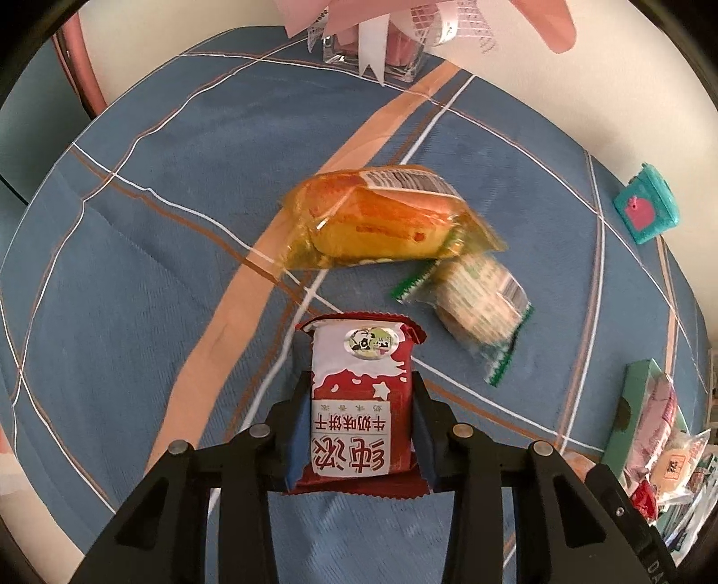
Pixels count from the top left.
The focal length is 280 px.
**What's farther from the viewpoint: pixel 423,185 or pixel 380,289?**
Pixel 380,289, it's more distant.

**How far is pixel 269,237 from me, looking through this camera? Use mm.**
I'd say 150 millimetres.

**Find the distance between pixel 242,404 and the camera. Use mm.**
Somewhere near 125 millimetres.

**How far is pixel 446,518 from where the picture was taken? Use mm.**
Close to 119 millimetres.

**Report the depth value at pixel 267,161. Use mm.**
About 166 millimetres from the camera.

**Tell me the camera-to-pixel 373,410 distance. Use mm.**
About 99 millimetres.

